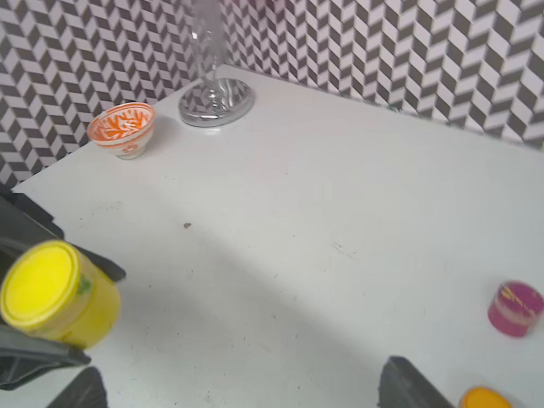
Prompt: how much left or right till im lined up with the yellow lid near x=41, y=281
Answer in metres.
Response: 0.069 m left

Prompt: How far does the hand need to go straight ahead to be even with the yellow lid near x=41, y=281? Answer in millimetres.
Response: 41 mm

